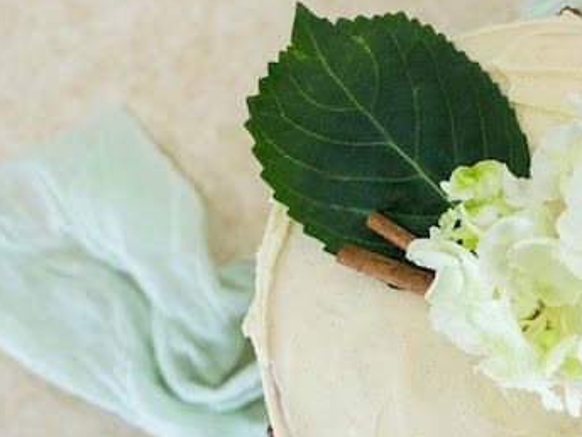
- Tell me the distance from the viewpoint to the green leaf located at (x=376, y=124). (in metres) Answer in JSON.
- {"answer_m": 0.622}
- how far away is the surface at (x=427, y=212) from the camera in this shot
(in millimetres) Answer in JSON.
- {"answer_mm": 618}
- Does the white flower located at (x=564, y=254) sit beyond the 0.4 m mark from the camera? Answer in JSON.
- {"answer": true}
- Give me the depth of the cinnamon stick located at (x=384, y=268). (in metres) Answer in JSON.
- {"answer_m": 0.615}
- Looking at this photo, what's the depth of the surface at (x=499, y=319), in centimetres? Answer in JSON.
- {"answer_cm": 55.2}
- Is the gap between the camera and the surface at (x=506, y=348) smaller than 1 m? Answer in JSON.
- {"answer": true}
